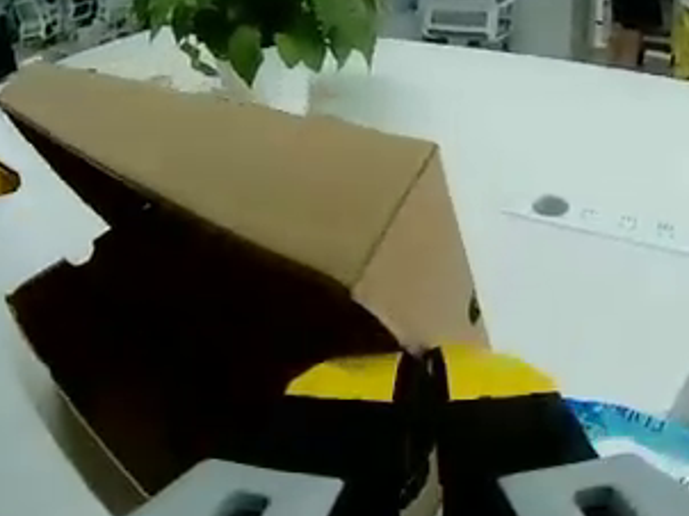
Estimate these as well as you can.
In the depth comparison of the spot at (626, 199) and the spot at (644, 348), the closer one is the spot at (644, 348).
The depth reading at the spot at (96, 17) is 529.5 cm.
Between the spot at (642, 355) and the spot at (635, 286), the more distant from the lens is the spot at (635, 286).
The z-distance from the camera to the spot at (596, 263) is 39.6 cm.
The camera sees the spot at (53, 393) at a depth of 33.5 cm.
